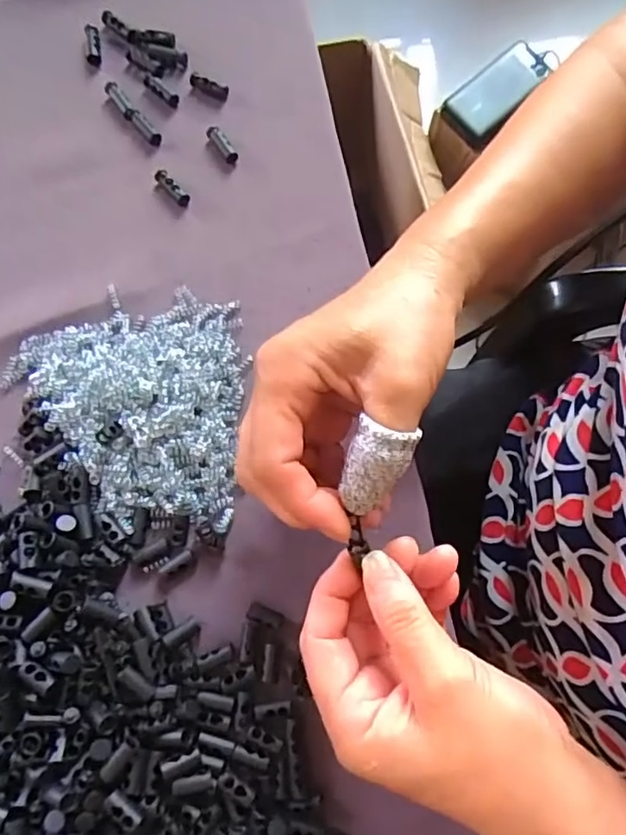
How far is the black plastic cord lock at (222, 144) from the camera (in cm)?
36.6
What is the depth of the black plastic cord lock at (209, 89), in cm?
37.2
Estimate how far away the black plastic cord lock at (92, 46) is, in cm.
37.6
